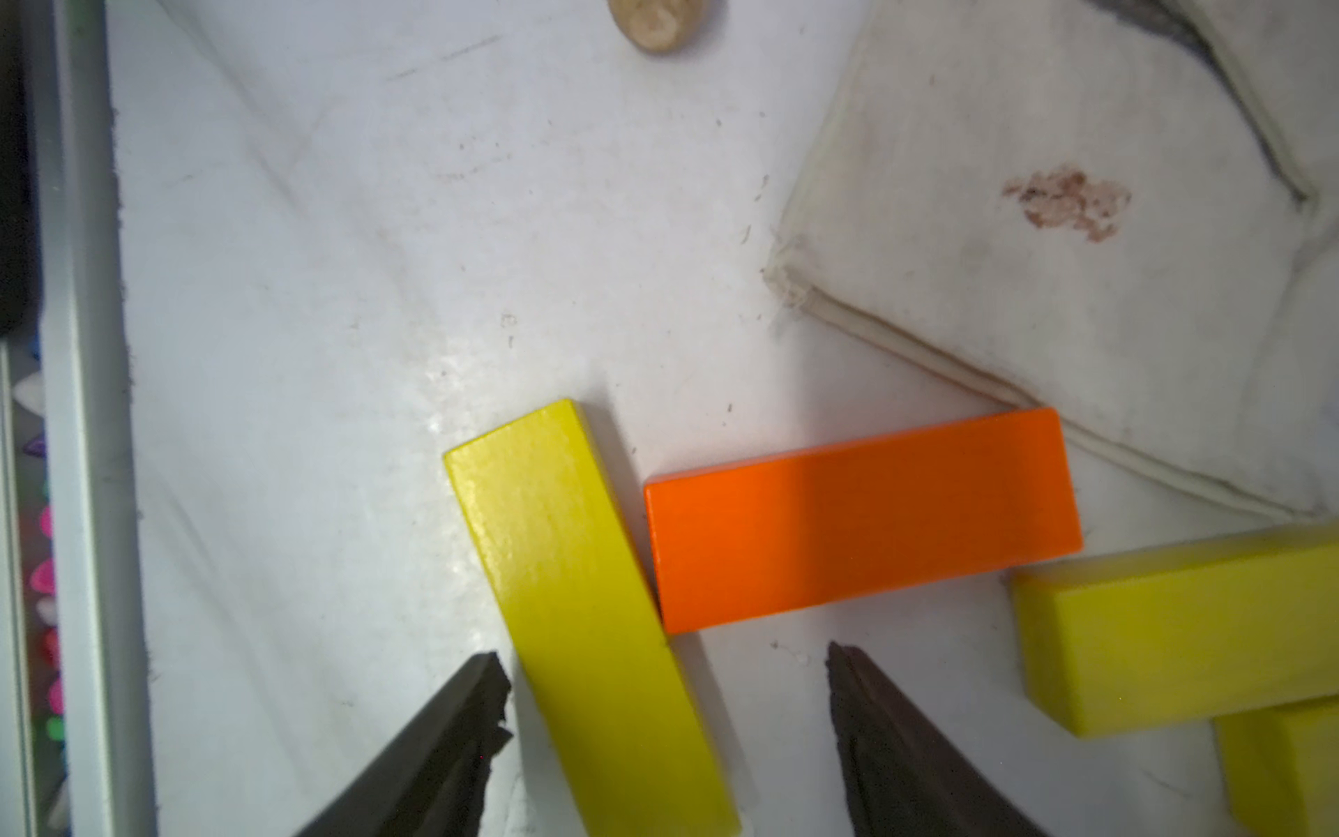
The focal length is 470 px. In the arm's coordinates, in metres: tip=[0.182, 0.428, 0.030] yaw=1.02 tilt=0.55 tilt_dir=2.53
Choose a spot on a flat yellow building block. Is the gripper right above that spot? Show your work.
Flat yellow building block: pixel (579, 602)
Where the gripper would land: (664, 676)
Offset right in the image ≈ -0.018 m
Offset up in the image ≈ 0.014 m
Image right, in the arm's axes = (cos(yaw), sin(yaw)) = (cos(1.02), sin(1.02)) = (0.523, 0.852)
Image up, in the arm's axes = (-sin(yaw), cos(yaw)) = (-0.852, 0.523)
Move = offset right × image right + offset up × image up = -0.018 × (0.523, 0.852) + 0.014 × (-0.852, 0.523) = (-0.021, -0.008) m
Goal = tip + move = (0.182, 0.428) + (-0.021, -0.008) = (0.161, 0.420) m
Distance to move = √((-0.021)² + (-0.008)²) = 0.022 m
Lined up (within 0.02 m)? 0.022 ≥ 0.02, so no
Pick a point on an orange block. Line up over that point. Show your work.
Orange block: pixel (860, 515)
Where the gripper would land: (664, 676)
Offset right in the image ≈ 0.041 m
Offset up in the image ≈ 0.031 m
Image right, in the arm's axes = (cos(yaw), sin(yaw)) = (cos(1.02), sin(1.02)) = (0.523, 0.852)
Image up, in the arm's axes = (-sin(yaw), cos(yaw)) = (-0.852, 0.523)
Move = offset right × image right + offset up × image up = 0.041 × (0.523, 0.852) + 0.031 × (-0.852, 0.523) = (-0.005, 0.051) m
Goal = tip + move = (0.182, 0.428) + (-0.005, 0.051) = (0.177, 0.479) m
Distance to move = √((-0.005)² + 0.051²) = 0.051 m
Lined up to begin with (within 0.02 m)? 0.051 ≥ 0.02, so no
